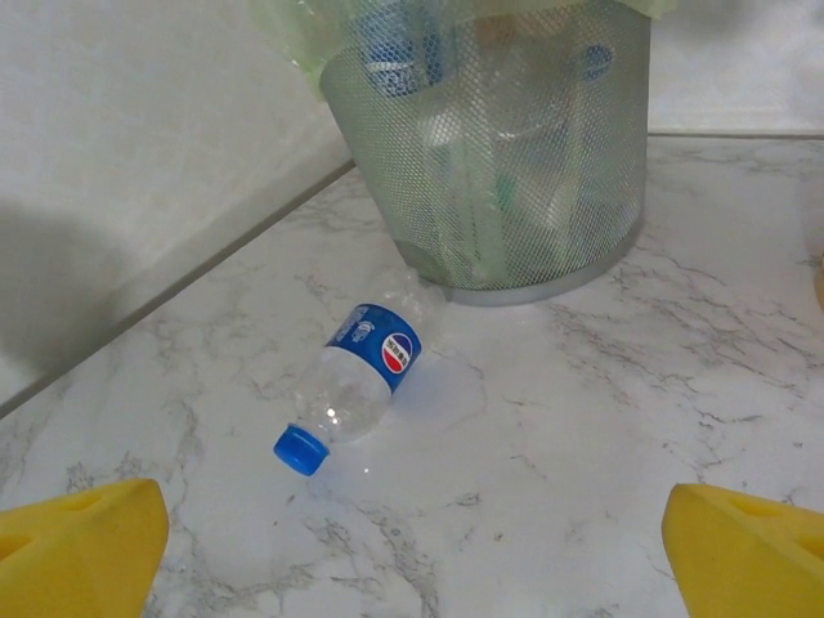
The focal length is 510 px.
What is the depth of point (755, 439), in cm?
25.5
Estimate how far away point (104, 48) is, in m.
0.55
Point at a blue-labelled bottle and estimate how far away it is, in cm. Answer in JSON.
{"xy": [344, 392], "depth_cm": 31.9}
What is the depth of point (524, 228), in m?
0.34
